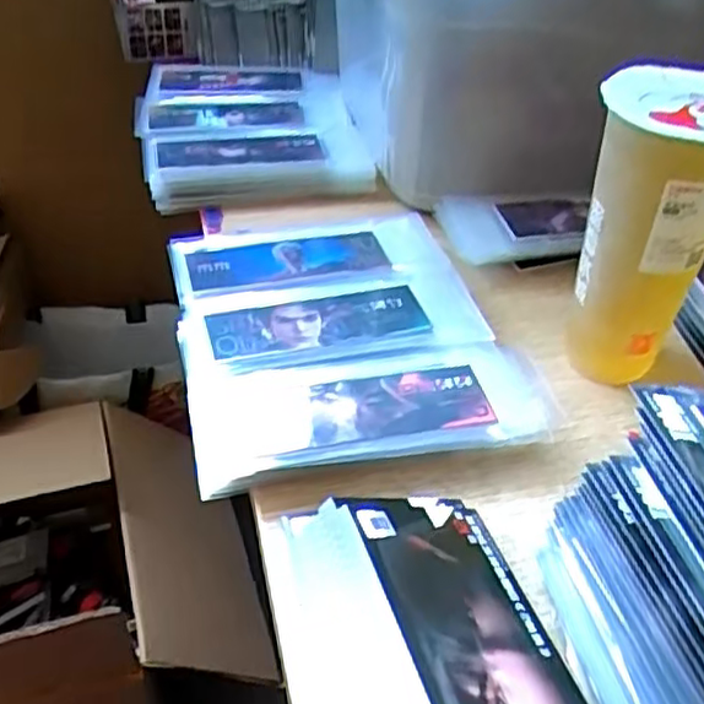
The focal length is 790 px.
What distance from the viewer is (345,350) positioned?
47.8cm

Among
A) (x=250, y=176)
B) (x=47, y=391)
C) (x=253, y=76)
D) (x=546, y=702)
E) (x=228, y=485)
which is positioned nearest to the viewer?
(x=546, y=702)

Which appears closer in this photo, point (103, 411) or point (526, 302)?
point (526, 302)

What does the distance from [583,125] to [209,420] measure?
33.3 centimetres

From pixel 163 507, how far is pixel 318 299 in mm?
612

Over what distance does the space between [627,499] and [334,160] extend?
406mm

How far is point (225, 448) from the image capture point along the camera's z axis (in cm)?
43.1

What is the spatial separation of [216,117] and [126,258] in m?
0.71

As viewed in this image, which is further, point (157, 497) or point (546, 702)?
point (157, 497)

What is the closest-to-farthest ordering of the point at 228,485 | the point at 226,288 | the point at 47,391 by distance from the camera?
1. the point at 228,485
2. the point at 226,288
3. the point at 47,391

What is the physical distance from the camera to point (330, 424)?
1.418ft

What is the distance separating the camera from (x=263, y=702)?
0.94 metres

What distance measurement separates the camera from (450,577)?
35.6cm

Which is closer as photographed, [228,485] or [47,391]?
[228,485]

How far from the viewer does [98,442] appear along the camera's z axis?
1.09 m

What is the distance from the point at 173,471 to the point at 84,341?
1.193ft

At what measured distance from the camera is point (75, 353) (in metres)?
1.30

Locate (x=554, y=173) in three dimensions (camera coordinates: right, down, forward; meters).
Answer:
(0.152, -0.134, 0.600)

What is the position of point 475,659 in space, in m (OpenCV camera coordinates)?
(0.051, 0.126, 0.325)

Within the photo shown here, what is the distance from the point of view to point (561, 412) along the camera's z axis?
474 millimetres

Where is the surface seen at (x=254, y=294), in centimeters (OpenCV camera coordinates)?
(-6.4, -3.7, 52.0)

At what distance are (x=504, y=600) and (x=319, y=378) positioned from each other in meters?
0.17

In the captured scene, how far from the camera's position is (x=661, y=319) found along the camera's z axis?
0.47m
